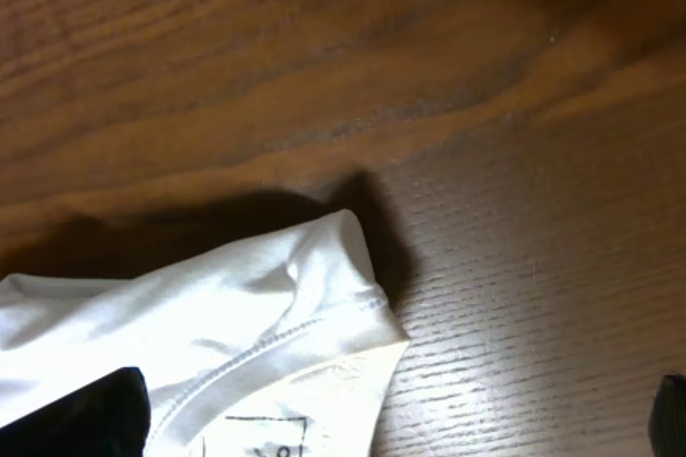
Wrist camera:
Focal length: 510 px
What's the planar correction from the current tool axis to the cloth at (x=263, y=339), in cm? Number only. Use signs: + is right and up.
-4.9, -4.2
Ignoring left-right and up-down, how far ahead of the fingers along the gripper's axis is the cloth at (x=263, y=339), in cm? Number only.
7.7
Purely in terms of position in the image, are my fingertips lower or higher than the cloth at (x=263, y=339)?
lower
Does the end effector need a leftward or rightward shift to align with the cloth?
left
